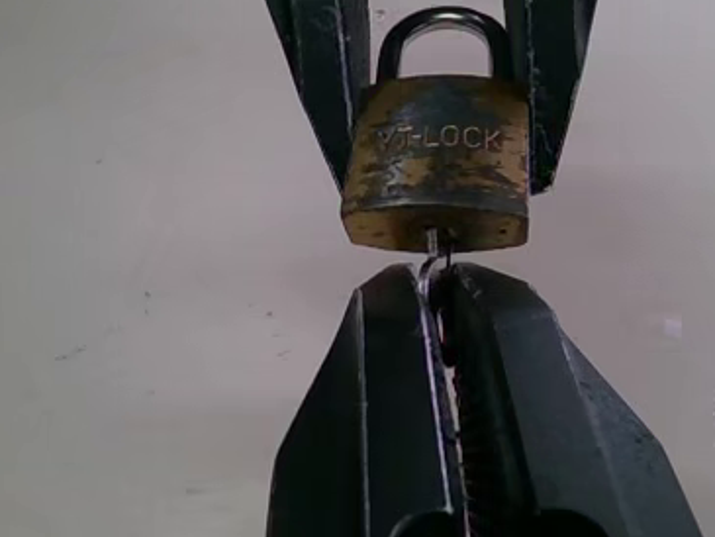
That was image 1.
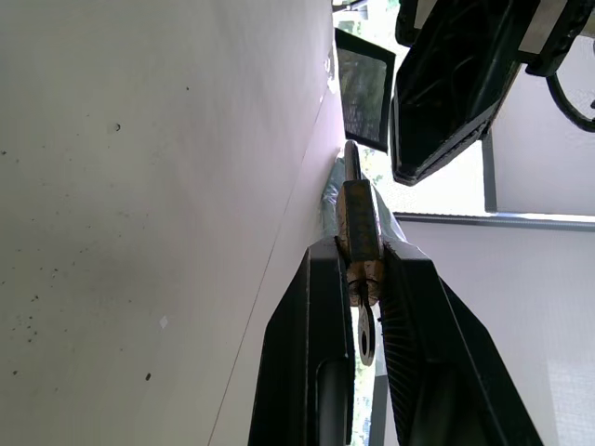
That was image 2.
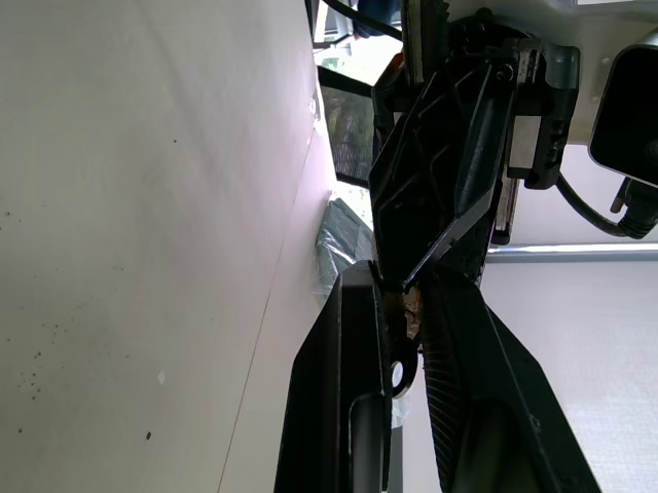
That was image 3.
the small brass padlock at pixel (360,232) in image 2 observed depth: 9 cm
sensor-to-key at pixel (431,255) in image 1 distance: 10 cm
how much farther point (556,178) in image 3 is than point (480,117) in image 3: 4 cm
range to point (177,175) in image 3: 22 cm
